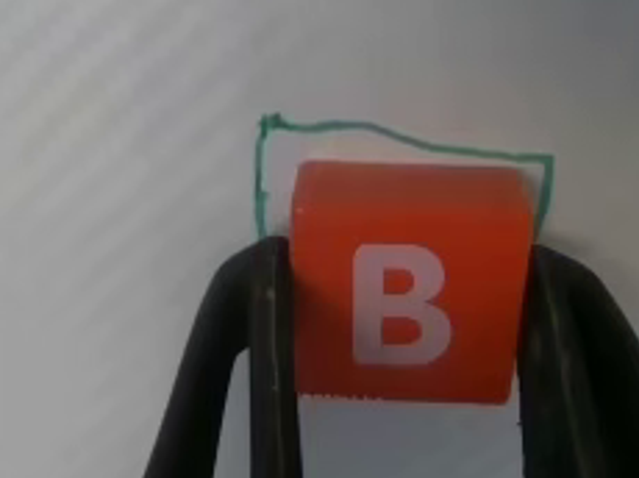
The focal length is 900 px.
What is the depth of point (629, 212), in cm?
12.3
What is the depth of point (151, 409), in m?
0.145
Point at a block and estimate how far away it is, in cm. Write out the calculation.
Pixel: (409, 232)
Edges: (403, 400), (414, 164)
Apparent size = √((414 − 403)² + (400 − 164)²) = 236 px
Actual size ≈ 3.1 cm
Depth = focal length × actual size ÷ apparent size = 900 × 3.1 ÷ 236 = 11.8 cm
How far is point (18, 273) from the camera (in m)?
0.133
